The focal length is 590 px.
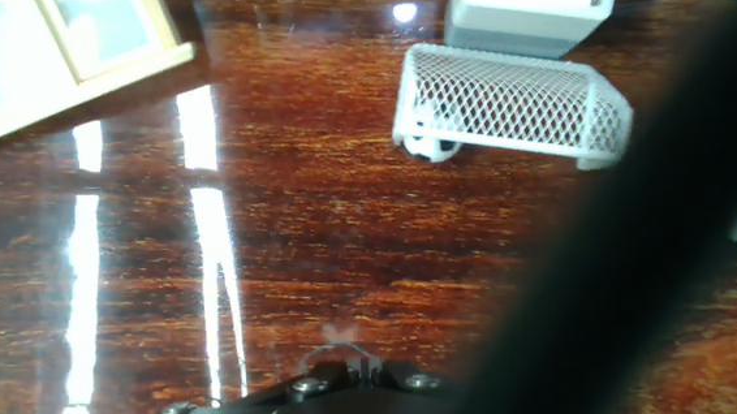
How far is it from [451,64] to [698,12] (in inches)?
6.38

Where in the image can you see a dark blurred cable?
(632,263)

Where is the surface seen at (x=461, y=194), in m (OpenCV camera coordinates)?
(0.055, -0.007, 0.349)

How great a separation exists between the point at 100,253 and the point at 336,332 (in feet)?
0.476

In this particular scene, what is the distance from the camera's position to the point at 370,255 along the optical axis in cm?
34.8

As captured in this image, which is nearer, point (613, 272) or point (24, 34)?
point (24, 34)

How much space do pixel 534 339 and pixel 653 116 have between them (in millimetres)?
150

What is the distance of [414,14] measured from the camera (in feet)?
1.144

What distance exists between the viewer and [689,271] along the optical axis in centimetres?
34.9

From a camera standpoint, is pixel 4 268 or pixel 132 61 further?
pixel 4 268

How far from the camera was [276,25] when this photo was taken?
1.141ft

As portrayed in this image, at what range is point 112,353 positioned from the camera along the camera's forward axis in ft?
1.137

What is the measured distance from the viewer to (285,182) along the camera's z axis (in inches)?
13.68

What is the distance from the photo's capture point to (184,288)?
347 millimetres

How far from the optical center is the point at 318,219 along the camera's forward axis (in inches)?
13.69

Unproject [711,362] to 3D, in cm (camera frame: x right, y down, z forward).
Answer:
(20.4, 9.3, 34.9)

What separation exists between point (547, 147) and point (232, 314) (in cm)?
20.0
